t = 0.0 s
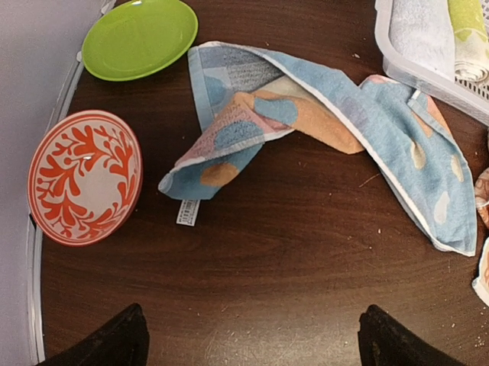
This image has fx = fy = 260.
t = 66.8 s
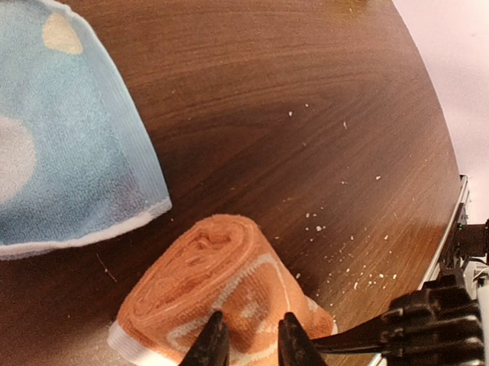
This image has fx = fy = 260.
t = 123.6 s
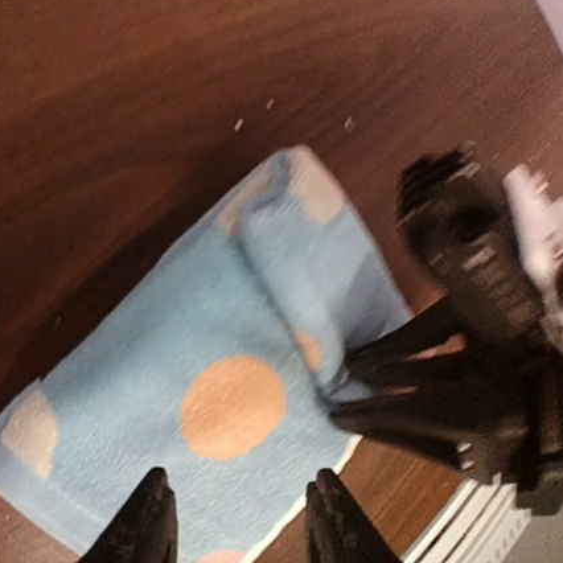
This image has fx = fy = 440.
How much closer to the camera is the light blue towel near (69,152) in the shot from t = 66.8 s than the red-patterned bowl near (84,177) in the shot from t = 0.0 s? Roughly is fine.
11 centimeters.
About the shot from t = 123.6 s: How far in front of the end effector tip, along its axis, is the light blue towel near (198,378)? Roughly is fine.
7 centimeters.
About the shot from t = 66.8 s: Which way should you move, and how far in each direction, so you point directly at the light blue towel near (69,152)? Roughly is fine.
Left by 9 centimeters, up by 6 centimeters.
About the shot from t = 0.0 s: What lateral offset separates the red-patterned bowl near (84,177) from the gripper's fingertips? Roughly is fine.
Left by 17 centimeters.
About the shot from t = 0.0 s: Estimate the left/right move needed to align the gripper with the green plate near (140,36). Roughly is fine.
Left by 14 centimeters.
